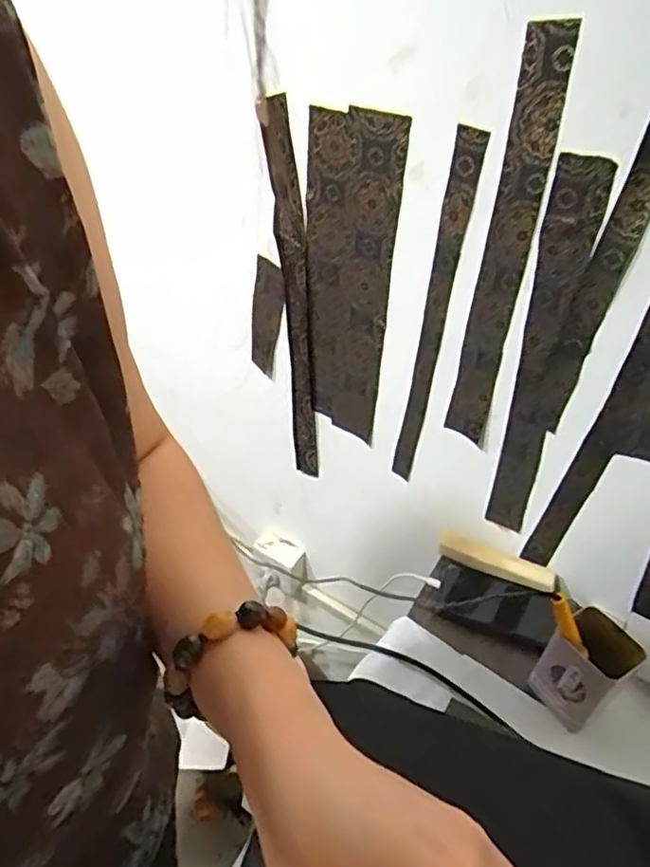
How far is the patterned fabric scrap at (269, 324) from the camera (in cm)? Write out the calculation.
Opposite edges: (272, 261), (263, 374)
Physical span ~ 15.1 cm
Span in the image = sqrt((272 - 263)**2 + (374 - 261)**2) = 113 px
Focal length ~ 610 px
Depth = focal length * physical span / span in the image = 610 * 15.1 / 113 = 81.5 cm
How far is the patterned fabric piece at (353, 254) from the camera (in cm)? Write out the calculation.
Opposite edges: (364, 108), (331, 422)
Physical span ~ 37.5 cm
Span in the image = sqrt((364 - 331)**2 + (422 - 108)**2) = 316 px
Depth = focal length * physical span / span in the image = 610 * 37.5 / 316 = 72.4 cm
